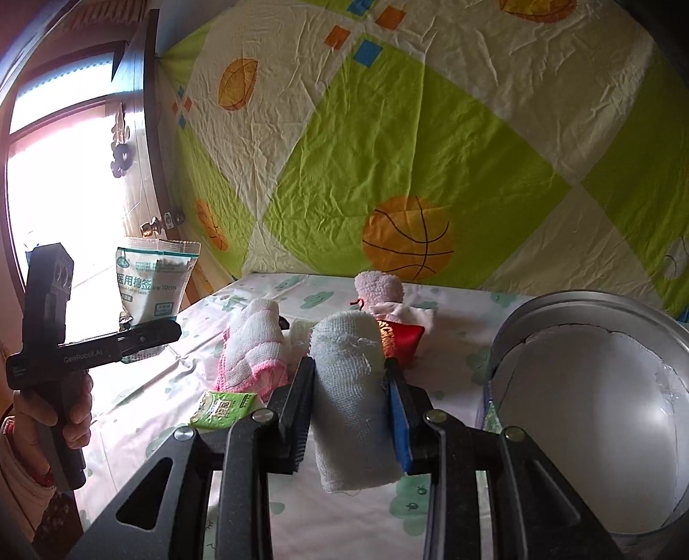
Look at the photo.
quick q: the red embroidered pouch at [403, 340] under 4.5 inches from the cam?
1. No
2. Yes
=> 1
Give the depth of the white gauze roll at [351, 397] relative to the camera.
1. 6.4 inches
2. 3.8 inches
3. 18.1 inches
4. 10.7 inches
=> 2
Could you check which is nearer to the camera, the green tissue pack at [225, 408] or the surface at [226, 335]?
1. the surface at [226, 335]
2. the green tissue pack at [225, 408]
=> 2
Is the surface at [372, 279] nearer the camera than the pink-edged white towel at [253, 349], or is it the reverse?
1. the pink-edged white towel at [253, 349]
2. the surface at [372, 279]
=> 1
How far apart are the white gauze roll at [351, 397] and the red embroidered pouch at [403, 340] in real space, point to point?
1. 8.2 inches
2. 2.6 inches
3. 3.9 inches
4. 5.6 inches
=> 4
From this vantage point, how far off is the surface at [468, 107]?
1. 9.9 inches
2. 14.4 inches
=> 1
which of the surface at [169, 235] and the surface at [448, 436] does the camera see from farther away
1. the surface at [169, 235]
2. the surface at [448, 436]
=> 1
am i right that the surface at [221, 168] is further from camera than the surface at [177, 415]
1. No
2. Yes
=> 2
